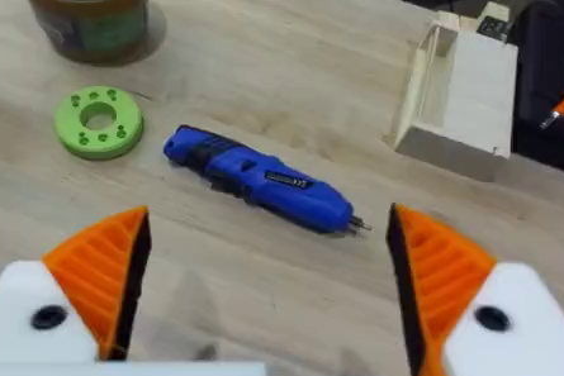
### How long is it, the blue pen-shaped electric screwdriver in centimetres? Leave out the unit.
22.1

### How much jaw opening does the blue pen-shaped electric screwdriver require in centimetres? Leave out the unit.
4.9

